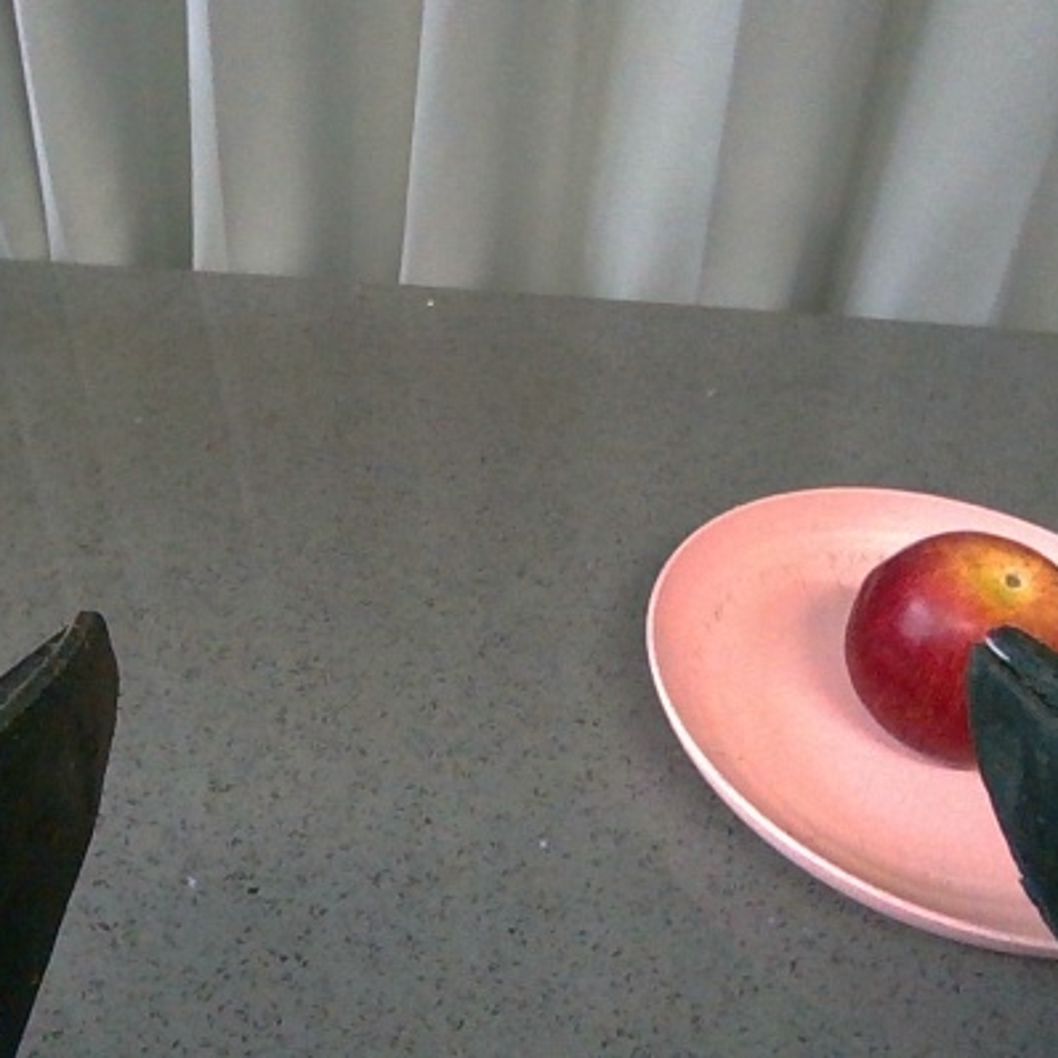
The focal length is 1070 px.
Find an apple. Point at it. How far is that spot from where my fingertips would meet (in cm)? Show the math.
Where the fingertips would meet: pixel (527, 659), depth ≈ 10.2 cm
Apple: pixel (942, 628), depth ≈ 35.5 cm
Ahead = object depth − fingertip depth = 35.5 − 10.2 = 25.3 cm
Right of the fingertips ≈ 16.2 cm
Down from the fingertips ≈ 4.3 cm
Distance = √(ahead² + right² + down²) = √(25.3² + 16.2² + 4.3²) = 30.3 cm
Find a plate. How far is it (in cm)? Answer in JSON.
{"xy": [756, 673], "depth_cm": 41.9}
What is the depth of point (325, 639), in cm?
44.2
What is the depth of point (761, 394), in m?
0.62
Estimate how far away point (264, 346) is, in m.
0.68
